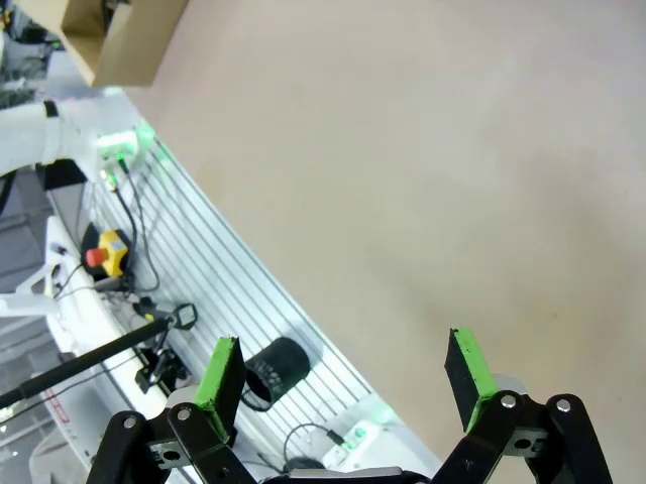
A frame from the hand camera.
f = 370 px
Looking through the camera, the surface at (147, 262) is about 74.4 cm away.
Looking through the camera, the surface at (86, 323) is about 80.4 cm away.
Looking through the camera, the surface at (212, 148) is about 36.7 cm away.
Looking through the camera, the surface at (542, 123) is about 20.6 cm away.
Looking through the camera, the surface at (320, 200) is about 31.5 cm away.
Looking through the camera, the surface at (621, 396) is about 21.1 cm away.
